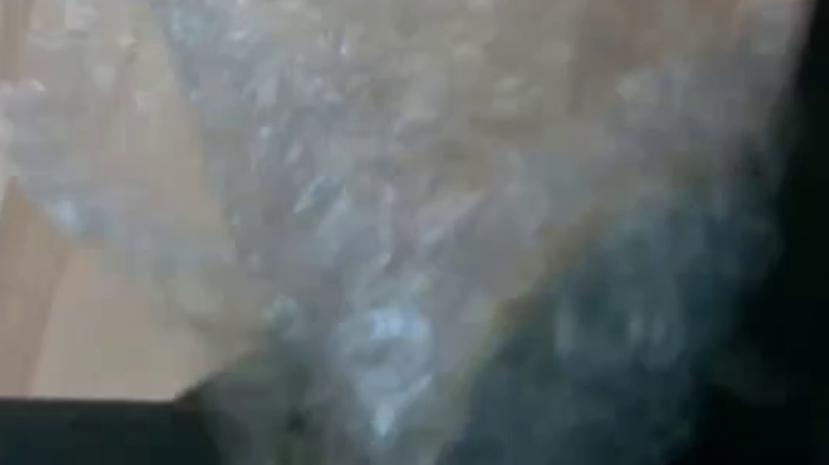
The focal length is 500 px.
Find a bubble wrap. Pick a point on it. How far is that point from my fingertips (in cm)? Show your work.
Where the fingertips would meet: pixel (422, 295), depth ≈ 10.9 cm
Bubble wrap: pixel (494, 245), depth ≈ 14.6 cm
Forward = object depth - fingertip depth = 14.6 - 10.9 = 3.7 cm
Right of the fingertips ≈ 2.5 cm
Down from the fingertips ≈ -0.8 cm
Straight-line distance = sqrt(forward^2 + right^2 + down^2) = sqrt(3.7^2 + 2.5^2 + (-0.8)^2) = 4.5 cm
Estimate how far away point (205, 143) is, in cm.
13.7
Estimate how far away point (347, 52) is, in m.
0.141
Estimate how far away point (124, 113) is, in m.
0.133
